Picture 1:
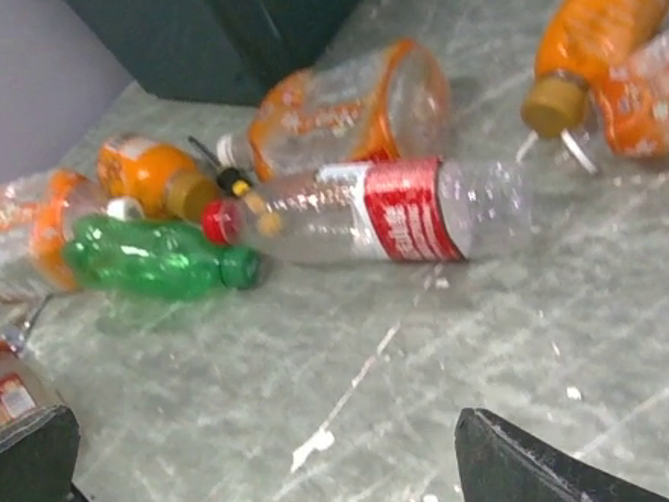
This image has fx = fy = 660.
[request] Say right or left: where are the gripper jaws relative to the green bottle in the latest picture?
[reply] right
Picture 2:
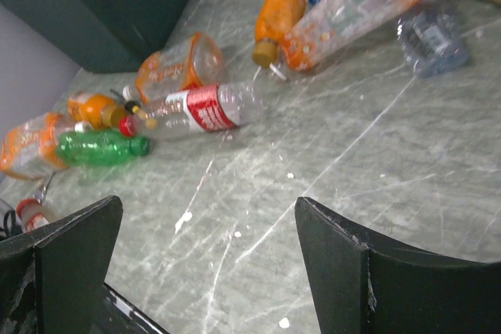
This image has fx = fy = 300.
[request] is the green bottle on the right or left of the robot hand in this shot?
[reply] left
